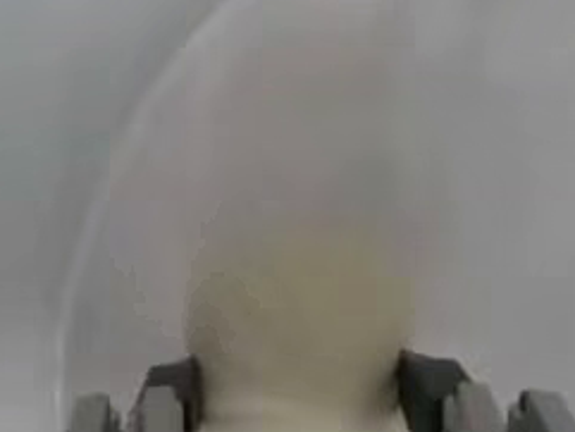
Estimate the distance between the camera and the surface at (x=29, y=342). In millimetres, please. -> 249
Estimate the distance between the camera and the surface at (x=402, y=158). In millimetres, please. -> 257
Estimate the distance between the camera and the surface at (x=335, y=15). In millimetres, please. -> 240
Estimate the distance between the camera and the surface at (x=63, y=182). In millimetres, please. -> 248
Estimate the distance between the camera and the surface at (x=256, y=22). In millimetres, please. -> 236
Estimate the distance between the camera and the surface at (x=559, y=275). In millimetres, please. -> 271
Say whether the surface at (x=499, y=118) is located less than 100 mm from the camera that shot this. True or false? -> False.
